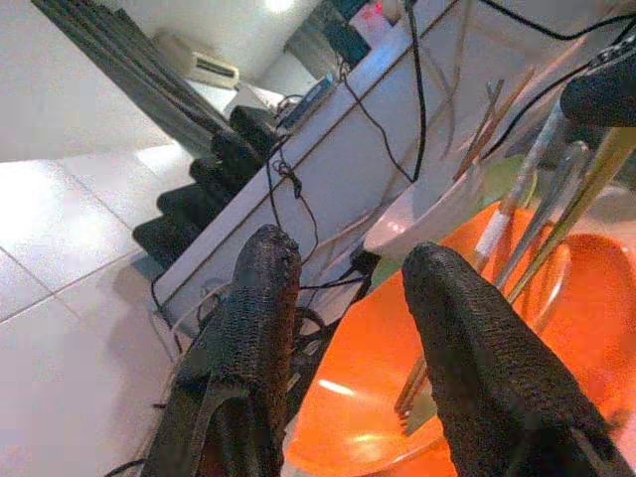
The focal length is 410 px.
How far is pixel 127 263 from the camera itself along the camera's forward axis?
78.1 cm

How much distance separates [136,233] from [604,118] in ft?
2.506

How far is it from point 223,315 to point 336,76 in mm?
578

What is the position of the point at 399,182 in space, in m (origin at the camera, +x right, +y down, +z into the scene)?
(0.127, -0.085, 0.618)

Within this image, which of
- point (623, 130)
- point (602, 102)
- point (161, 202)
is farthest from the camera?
point (161, 202)

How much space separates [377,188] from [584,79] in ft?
1.615

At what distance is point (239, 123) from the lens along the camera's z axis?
26.93 inches

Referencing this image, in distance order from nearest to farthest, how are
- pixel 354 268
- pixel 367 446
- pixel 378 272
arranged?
1. pixel 367 446
2. pixel 378 272
3. pixel 354 268

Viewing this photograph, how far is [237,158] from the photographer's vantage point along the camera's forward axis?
711 millimetres

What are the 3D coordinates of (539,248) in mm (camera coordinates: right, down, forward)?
(113, 6, 201)

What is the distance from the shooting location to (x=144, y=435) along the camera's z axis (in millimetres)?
579

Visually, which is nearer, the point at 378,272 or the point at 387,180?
the point at 378,272

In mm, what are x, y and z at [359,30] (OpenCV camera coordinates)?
(66, -331, 633)

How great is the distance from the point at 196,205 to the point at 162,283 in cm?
15.7

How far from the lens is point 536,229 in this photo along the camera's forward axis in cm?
21.0

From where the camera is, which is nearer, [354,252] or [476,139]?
[476,139]

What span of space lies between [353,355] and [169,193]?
0.567m

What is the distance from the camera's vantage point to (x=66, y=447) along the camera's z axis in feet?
1.639

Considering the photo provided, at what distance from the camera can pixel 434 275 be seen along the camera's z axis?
85mm

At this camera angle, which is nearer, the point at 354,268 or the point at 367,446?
the point at 367,446

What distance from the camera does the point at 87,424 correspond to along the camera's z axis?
1.759 feet

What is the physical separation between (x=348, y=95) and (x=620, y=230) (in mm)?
425

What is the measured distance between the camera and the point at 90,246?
2.444ft
